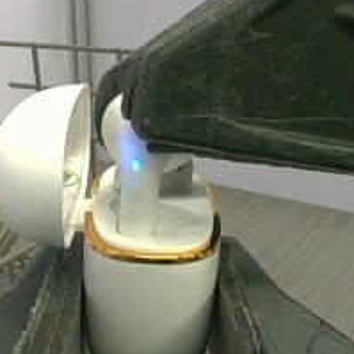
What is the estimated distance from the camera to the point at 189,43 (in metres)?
0.099

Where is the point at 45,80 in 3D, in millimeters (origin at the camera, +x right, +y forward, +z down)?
(-192, 1014, -140)

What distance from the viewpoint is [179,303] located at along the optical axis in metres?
0.109

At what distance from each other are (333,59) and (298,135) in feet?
0.043

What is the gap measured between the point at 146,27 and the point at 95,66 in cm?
10.8

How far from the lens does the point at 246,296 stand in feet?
0.344

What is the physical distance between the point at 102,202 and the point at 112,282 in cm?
1.5

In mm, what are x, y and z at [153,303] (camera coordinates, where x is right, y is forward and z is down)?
(-4, 108, 19)

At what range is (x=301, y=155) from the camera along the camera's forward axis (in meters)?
0.106

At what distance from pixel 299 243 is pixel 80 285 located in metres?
0.676

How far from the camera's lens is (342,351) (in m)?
0.084

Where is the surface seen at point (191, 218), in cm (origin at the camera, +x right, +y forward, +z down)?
(0.2, 11.5, 0.7)

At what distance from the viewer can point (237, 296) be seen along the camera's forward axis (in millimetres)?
105

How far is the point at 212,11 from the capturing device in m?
0.102

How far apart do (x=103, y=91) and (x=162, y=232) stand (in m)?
0.029

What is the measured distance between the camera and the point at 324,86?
4.21 inches

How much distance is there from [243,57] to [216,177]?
86.0 cm

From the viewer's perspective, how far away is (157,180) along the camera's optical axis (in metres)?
0.111
